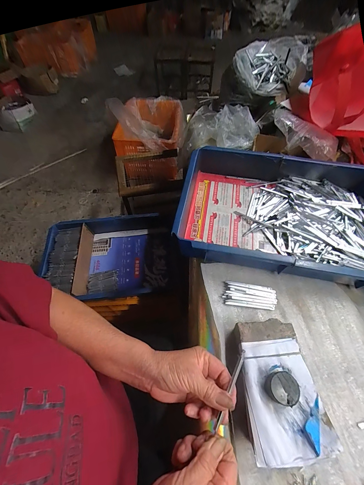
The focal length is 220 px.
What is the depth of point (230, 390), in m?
0.257
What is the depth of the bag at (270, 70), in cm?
61.8
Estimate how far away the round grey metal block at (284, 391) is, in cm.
29.3
